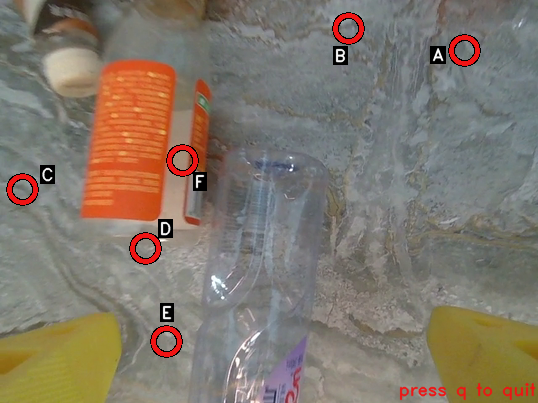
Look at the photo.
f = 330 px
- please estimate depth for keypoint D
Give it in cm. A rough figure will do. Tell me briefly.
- Roughly 21 centimeters from the viewpoint.
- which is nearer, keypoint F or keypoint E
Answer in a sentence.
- The nearer one is keypoint F.
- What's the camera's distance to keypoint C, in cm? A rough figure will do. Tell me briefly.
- 22 centimeters from the camera.
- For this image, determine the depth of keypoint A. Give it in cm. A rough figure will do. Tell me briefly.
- 19 centimeters, roughly.
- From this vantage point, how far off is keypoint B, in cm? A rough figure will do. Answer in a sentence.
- I'd estimate 20 centimeters.
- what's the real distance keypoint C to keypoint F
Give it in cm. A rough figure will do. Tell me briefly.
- Estimated: 14 centimeters.
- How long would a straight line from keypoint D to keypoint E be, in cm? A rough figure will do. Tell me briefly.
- Approximately 6 centimeters.
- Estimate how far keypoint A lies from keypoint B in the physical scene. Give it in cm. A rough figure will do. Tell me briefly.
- Around 7 centimeters, point to point.
